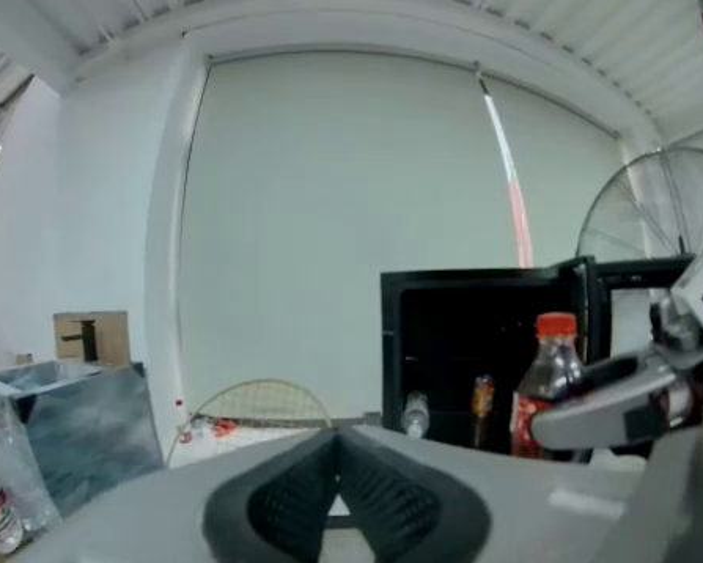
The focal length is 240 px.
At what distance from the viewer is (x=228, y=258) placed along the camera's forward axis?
100.5 centimetres

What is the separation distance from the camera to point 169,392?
807mm

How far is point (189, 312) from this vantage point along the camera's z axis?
96.5 cm

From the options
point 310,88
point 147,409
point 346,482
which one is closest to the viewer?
point 346,482

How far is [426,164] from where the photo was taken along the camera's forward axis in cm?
112.7

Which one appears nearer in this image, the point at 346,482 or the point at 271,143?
the point at 346,482

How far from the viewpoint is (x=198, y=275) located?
98.4cm

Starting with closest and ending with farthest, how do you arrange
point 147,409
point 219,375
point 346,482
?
point 346,482 → point 147,409 → point 219,375

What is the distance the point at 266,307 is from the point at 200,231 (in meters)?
0.494

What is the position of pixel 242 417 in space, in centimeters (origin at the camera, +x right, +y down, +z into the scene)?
(-51.3, 64.5, 94.9)

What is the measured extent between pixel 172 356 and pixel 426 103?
6.063 feet

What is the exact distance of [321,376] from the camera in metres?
0.998

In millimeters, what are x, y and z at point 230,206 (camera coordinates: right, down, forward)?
(-562, -364, 1025)

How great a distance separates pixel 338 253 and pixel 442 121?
37.23 inches

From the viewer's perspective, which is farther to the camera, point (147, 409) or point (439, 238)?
point (439, 238)

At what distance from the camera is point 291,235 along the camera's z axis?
3.407 ft

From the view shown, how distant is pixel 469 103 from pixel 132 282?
77.48 inches

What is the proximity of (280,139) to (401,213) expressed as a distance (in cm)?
69.5

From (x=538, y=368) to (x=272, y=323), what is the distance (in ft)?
3.244

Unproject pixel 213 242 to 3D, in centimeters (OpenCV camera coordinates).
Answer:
(-63.9, -19.2, 100.4)

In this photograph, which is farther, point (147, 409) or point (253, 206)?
point (253, 206)

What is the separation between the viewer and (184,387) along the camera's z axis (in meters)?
0.925

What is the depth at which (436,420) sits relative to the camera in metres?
0.612
